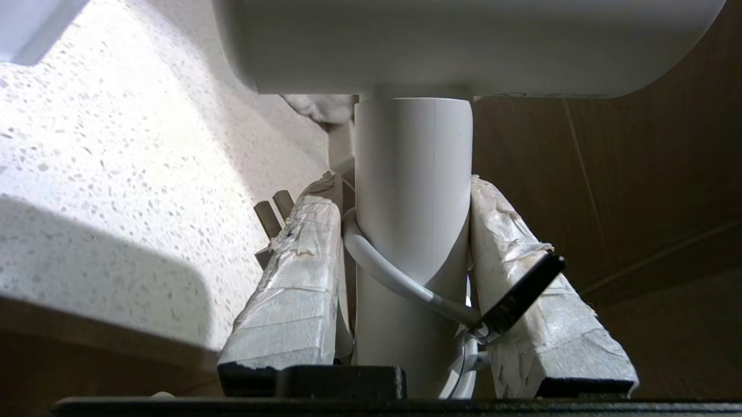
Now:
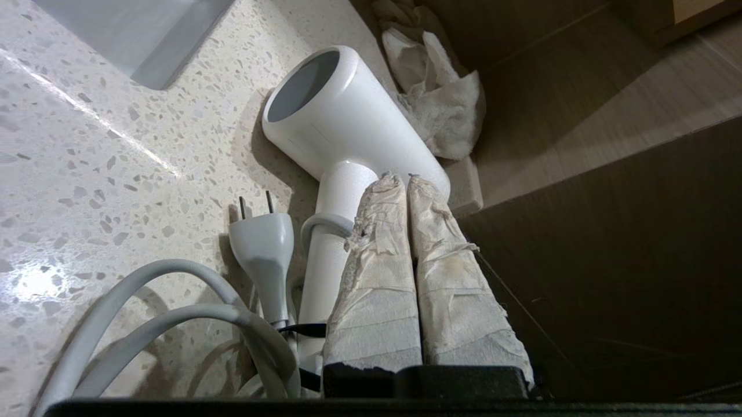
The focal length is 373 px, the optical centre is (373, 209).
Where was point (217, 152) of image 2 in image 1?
[85, 114]
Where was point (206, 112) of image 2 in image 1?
[73, 83]
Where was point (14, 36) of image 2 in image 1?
out of view
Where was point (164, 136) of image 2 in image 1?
[34, 100]
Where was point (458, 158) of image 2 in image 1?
[339, 121]
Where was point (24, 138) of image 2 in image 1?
out of view
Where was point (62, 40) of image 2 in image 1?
out of view
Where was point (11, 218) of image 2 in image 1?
out of view
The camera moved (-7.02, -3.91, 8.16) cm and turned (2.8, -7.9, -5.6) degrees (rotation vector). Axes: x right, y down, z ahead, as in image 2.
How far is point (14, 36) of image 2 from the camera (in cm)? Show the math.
Same point in image 1: out of view, so can't triangulate
Depth by eye ≈ 13.1 cm
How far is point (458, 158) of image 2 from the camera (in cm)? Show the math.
Same point in image 1: (339, 121)
Lens distortion: small
With the camera's turn undone = (339, 121) rotated by (-2.8, 7.9, 5.6) degrees = (398, 140)
Parallax in x = 398 - 458 = -60 px
Pixels from centre = 398 - 373 = 25 px
Depth = (focal length × move right - pixels from centre × move ahead) / parallax = (373 × (-7.02) - 25 × 8.16) / (-60) = (-2618.46 - 204) / (-60) = -2822.46 / (-60) = 47.0 cm
